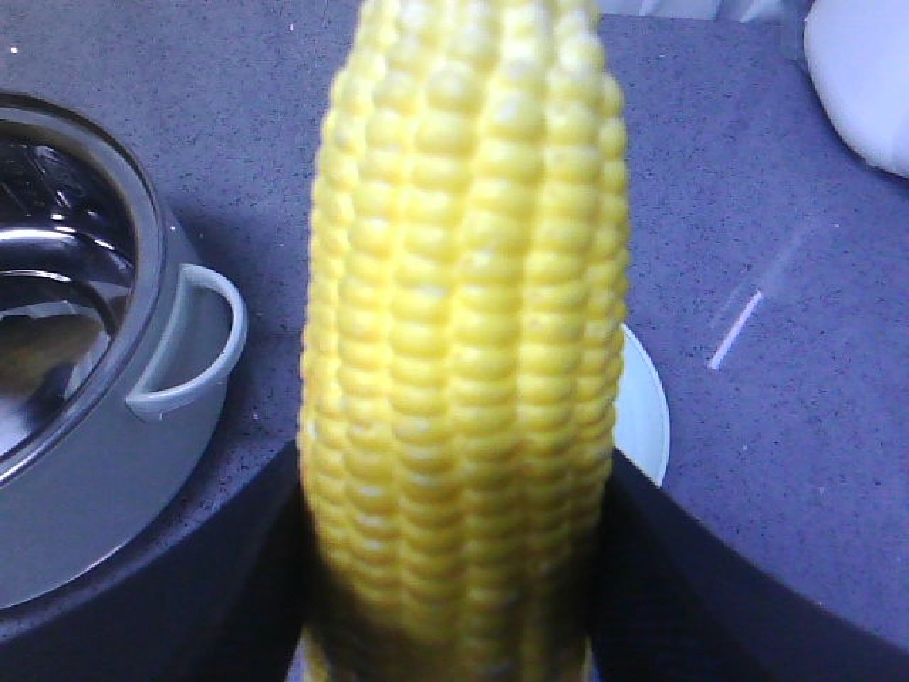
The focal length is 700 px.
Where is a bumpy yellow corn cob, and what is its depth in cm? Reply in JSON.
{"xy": [462, 365], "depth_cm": 8.4}
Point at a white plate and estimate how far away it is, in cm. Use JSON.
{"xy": [642, 408], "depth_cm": 40.9}
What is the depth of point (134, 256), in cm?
33.9
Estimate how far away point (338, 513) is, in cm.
9.1
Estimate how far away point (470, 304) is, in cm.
8.4
